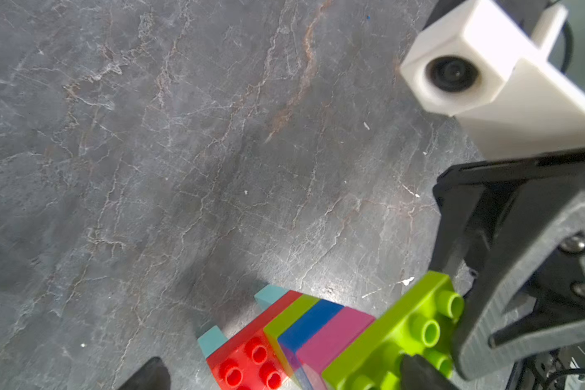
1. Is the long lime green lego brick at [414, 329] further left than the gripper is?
no
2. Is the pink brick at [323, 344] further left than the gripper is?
no
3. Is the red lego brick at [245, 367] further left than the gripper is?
yes
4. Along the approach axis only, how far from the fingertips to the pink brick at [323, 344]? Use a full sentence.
Ignoring sideways offset, the pink brick at [323, 344] is ahead of the fingertips along the gripper's pointing direction by 2 centimeters.
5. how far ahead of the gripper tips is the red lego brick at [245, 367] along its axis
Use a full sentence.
Counting only the direction the gripper points, the red lego brick at [245, 367] is ahead of the jaw tips by 4 centimeters.
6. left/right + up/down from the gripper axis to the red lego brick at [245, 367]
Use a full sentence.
The gripper should go 2 centimeters to the left and 6 centimeters down.
